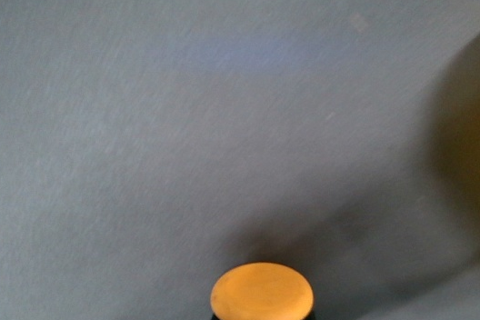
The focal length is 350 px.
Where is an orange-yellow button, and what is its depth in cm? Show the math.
Pixel: (260, 298)
Edge pixels: (211, 298), (313, 298)
Span in pixels = 313 - 211 = 102 px
Actual span: about 3.9 cm
Depth = focal length * actual span / span in pixels = 350 * 3.9 / 102 = 13.4 cm
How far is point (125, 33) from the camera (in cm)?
11.8
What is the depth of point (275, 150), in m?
0.133
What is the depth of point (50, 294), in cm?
15.6
